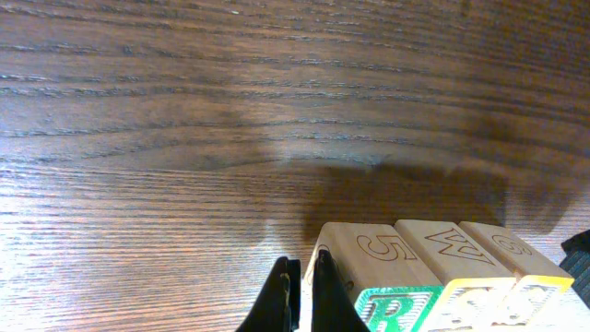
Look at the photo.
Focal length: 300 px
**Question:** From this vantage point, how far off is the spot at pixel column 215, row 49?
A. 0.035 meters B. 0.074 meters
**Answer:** B

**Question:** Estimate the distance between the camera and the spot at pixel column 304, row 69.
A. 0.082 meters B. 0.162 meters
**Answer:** A

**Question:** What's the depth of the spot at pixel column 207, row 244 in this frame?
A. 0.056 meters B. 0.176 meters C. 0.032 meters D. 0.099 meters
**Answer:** D

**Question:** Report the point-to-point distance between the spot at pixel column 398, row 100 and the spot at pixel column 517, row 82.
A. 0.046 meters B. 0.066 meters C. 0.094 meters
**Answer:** A

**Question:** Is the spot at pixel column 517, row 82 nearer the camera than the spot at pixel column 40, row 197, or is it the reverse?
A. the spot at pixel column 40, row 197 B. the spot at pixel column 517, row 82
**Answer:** A

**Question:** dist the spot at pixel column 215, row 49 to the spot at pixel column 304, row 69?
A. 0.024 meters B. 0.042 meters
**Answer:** A

